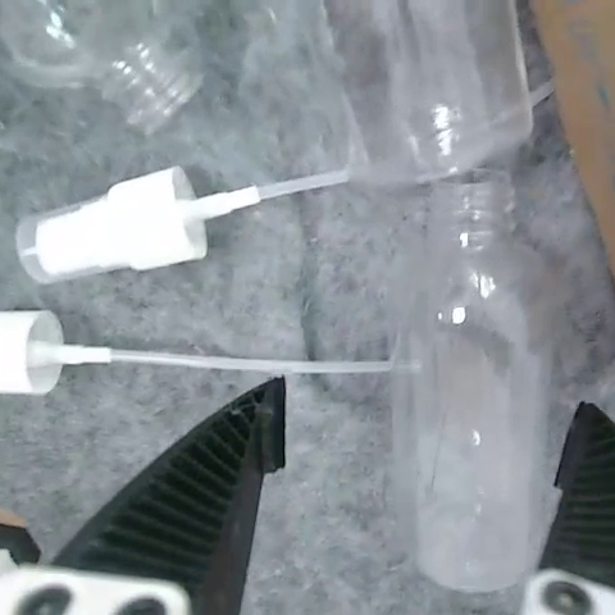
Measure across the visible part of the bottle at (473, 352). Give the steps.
True size ≈ 12.2 cm
Opposite edges: (464, 591), (480, 173)
Size in the image = √((480 - 464)² + (591 - 173)²) = 418 px
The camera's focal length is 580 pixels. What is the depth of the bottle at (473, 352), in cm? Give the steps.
Distance = focal length · true size / size in the image = 580 · 12.2 / 418 = 16.9 cm
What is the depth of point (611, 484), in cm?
9.6
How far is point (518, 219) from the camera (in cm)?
15.8
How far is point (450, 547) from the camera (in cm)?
17.3
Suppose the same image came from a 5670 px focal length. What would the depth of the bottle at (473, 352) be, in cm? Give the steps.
Distance = focal length · true size / size in the image = 5670 · 12.2 / 418 = 165.5 cm
